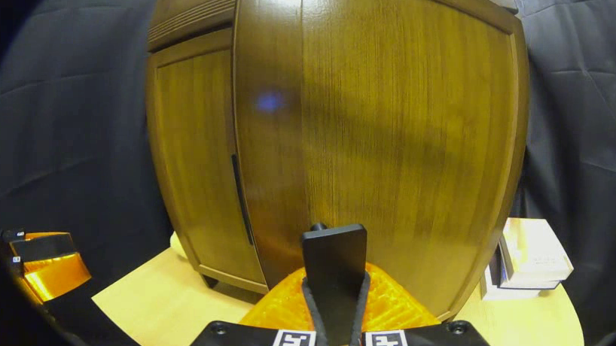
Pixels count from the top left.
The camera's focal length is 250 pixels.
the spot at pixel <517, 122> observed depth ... 0.18 meters
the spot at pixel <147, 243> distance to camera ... 0.86 meters
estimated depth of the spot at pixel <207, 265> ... 0.47 meters
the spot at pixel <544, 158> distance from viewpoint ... 0.64 meters
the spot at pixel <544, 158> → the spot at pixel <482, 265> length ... 0.85 meters
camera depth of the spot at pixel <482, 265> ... 0.25 meters
